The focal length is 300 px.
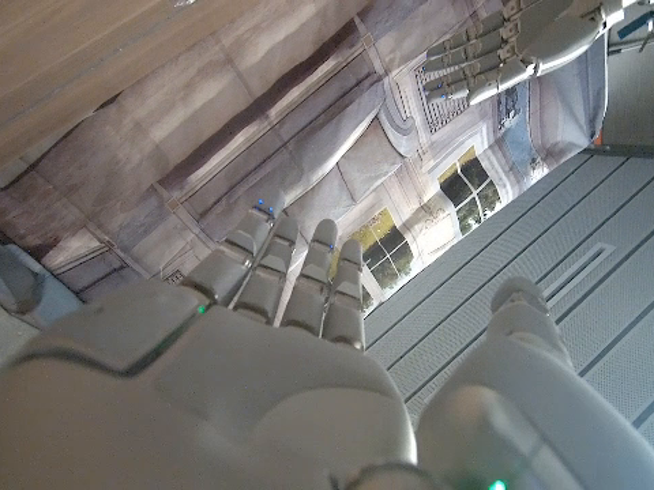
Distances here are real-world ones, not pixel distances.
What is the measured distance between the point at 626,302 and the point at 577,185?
0.839 meters

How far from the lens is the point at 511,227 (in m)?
1.940

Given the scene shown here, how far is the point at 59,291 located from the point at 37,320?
65 mm

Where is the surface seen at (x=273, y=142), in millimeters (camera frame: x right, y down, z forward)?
(-136, -238, 766)

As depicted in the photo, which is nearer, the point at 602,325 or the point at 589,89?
the point at 589,89

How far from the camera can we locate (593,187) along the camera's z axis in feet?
6.062

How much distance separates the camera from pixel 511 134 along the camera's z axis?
1.048m

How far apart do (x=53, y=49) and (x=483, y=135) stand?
1.057 meters

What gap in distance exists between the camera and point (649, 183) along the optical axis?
66.73 inches

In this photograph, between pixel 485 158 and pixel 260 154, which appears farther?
pixel 485 158

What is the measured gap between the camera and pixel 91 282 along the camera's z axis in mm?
710

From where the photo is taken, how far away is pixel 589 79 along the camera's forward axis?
3.520 ft

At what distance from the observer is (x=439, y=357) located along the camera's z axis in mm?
1601

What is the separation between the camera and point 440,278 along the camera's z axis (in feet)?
6.368

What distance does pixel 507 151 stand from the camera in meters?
1.061

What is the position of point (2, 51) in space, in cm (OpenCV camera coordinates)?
(-27.3, -15.1, 25.2)

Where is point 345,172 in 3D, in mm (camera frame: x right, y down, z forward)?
(51, -190, 865)

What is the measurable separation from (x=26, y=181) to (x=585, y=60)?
1.615 m

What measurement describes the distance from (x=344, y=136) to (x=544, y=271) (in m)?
1.451

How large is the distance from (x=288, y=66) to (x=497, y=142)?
29.08 inches

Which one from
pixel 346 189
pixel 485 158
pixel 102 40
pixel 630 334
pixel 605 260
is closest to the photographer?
pixel 102 40

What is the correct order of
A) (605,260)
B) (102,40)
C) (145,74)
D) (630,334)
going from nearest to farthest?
(102,40) < (145,74) < (630,334) < (605,260)
